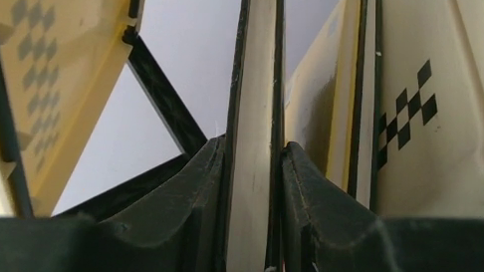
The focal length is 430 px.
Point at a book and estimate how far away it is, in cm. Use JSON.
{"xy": [249, 251], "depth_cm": 10.9}
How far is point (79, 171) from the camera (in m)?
0.555
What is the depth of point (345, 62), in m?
0.281
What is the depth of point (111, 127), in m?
0.576
